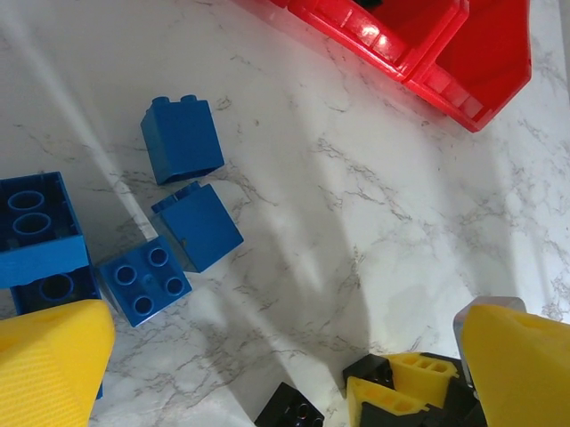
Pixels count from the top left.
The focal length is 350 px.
[INFO] estimated depth of pixel (390,313): 11.9 in.
[INFO] measured depth of pixel (137,368): 7.5 in.
[INFO] dist pixel (166,46) to pixel (390,313): 10.5 in.
[INFO] nearest to cam (pixel (130,388)|pixel (166,46)): Pixel (130,388).
